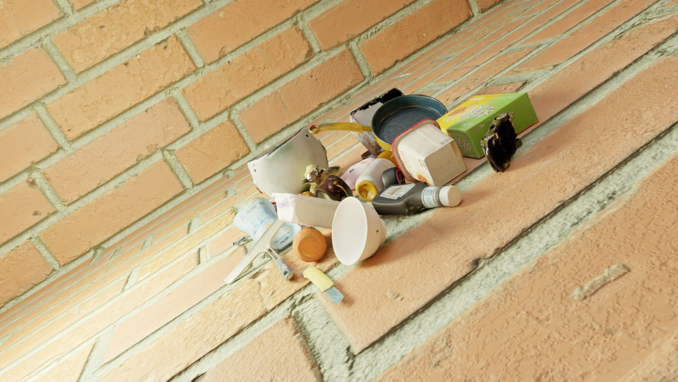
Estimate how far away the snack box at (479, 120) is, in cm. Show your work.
Edges: (455, 140), (527, 94)
True size ≈ 19.0 cm
Size in pixels = √((527 − 455)² + (140 − 94)²) = 85 px
Focal length ≈ 490 px
Depth = focal length × true size / size in pixels = 490 × 19.0 / 85 = 109.5 cm
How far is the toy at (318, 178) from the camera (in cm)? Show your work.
Edges: (310, 193), (338, 165)
True size ≈ 10.1 cm
Size in pixels = √((338 − 310)² + (193 − 165)²) = 40 px
Depth = focal length × true size / size in pixels = 490 × 10.1 / 40 = 123.7 cm
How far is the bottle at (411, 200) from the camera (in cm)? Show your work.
Edges: (372, 204), (460, 191)
True size ≈ 16.8 cm
Size in pixels = √((460 − 372)² + (204 − 191)²) = 89 px
Depth = focal length × true size / size in pixels = 490 × 16.8 / 89 = 92.5 cm
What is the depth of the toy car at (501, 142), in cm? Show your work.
Edges: (492, 121), (509, 166)
True size ≈ 8.9 cm
Size in pixels = √((509 − 492)² + (166 − 121)²) = 48 px
Depth = focal length × true size / size in pixels = 490 × 8.9 / 48 = 90.9 cm
